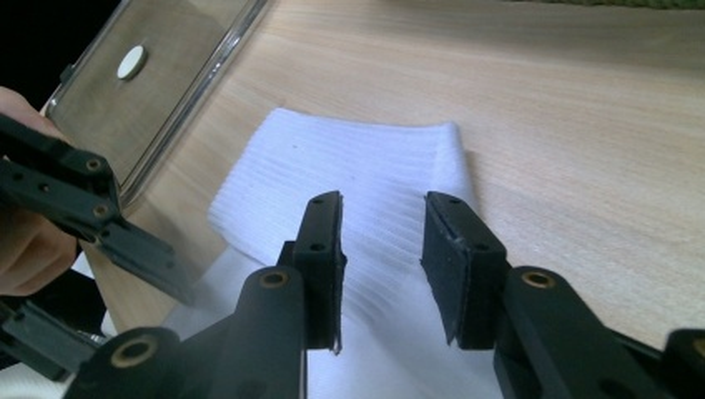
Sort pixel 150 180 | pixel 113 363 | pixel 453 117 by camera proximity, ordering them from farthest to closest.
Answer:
pixel 150 180 → pixel 453 117 → pixel 113 363

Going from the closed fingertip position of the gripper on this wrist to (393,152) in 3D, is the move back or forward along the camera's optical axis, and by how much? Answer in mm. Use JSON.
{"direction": "forward", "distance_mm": 32}

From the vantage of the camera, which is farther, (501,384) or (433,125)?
(433,125)

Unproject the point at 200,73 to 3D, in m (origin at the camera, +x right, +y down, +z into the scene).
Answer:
(-0.103, -0.084, 0.244)

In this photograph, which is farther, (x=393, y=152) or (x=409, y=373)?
(x=393, y=152)

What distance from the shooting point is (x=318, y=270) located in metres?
0.069

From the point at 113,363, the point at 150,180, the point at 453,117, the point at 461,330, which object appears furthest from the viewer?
the point at 150,180

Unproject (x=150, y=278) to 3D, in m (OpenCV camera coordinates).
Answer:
(-0.076, 0.030, 0.136)

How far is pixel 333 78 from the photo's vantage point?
0.182 meters

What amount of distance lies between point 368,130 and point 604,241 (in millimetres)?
94

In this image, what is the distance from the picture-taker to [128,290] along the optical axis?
20.0 cm

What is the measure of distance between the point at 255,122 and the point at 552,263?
162 millimetres

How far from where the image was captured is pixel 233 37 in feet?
0.810

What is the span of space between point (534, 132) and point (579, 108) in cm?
1.5

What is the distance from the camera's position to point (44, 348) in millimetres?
114

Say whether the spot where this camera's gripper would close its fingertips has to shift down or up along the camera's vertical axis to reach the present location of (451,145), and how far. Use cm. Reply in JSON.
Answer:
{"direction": "up", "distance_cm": 2.6}

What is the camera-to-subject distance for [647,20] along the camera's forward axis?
0.373ft

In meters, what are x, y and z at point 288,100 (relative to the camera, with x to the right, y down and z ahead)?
(-0.034, -0.053, 0.194)

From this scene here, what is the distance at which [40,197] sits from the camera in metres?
0.136

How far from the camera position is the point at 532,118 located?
4.77 inches

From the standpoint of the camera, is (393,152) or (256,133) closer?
(393,152)

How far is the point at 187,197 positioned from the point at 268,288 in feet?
0.540

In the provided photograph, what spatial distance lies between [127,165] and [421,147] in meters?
0.223

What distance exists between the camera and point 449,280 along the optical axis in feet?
0.257

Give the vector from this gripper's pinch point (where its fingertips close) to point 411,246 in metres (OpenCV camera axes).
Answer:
(0.012, 0.010, 0.013)

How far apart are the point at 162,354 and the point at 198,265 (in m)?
0.136

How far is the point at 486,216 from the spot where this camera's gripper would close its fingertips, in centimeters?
3.5
